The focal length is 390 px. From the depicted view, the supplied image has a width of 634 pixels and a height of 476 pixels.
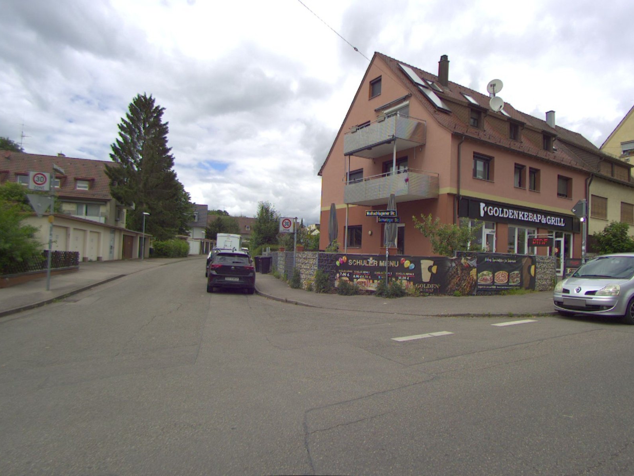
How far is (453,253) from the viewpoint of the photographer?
1292 cm

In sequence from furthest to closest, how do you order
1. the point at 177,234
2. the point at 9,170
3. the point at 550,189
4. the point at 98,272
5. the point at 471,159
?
the point at 177,234 > the point at 9,170 > the point at 550,189 > the point at 471,159 > the point at 98,272

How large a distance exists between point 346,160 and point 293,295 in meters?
15.4

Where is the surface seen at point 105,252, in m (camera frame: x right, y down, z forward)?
(-16.78, 1.11, 30.54)

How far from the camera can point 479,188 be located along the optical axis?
20.1 metres

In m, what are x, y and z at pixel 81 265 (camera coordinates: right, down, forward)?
(-12.22, 1.36, 20.01)

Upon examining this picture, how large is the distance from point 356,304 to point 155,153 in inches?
1693

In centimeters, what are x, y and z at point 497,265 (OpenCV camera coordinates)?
(613, 92, 1339)

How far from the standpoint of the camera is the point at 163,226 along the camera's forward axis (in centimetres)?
5042

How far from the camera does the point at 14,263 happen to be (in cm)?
1403

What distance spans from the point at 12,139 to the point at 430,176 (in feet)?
227

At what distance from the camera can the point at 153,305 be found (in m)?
9.96

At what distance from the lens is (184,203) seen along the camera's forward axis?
7081 centimetres

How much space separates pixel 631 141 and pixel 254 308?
35668mm

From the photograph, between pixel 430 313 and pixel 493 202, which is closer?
pixel 430 313

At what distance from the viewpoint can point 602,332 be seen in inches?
287

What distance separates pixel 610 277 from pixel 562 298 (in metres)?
1.13

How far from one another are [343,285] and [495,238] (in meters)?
11.5

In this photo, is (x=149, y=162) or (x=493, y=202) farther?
(x=149, y=162)

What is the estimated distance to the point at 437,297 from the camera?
1178 cm

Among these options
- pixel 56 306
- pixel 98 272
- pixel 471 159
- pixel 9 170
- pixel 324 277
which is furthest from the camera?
pixel 9 170

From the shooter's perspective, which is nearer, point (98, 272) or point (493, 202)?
point (98, 272)

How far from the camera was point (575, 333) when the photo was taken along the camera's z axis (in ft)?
23.6
